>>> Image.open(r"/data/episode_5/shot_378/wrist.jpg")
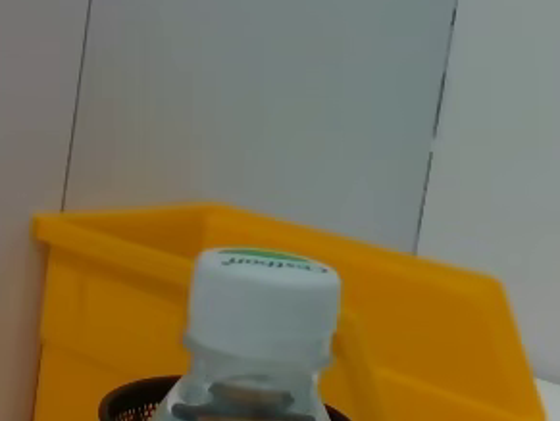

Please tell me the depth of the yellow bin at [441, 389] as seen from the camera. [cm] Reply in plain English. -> 58.4 cm, roughly.
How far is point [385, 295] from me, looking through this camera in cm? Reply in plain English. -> Depth: 60.3 cm.
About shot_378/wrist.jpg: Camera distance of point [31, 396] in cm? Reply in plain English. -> The depth is 57.9 cm.
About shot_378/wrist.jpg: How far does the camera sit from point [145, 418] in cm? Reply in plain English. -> About 40.0 cm.
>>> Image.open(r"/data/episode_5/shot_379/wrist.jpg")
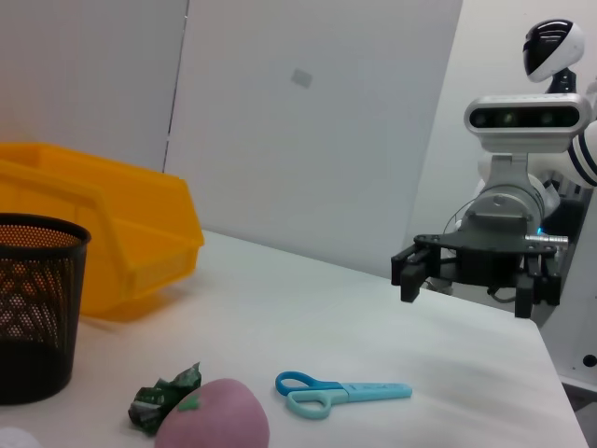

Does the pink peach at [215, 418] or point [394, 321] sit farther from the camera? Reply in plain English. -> Point [394, 321], it's more distant.
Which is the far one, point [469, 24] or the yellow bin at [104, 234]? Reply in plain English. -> I think point [469, 24].
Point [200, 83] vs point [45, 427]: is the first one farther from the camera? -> Yes.
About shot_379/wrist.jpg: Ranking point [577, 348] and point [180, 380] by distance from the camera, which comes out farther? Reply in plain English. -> Farther: point [577, 348]
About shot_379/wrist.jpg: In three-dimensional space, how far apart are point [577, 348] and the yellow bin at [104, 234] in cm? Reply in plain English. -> My estimate is 203.8 cm.
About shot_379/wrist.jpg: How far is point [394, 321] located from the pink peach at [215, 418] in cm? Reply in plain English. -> 37.7 cm
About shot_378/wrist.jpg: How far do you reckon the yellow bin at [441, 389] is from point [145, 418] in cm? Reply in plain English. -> Best guess: 22.4 cm.
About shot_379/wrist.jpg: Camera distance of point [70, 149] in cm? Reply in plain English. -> Looks like 63.4 cm.
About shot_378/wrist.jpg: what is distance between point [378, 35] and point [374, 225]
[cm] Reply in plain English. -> Straight line: 14.2 cm.
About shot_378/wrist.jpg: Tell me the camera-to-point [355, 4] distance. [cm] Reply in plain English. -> 76.2 cm or so.
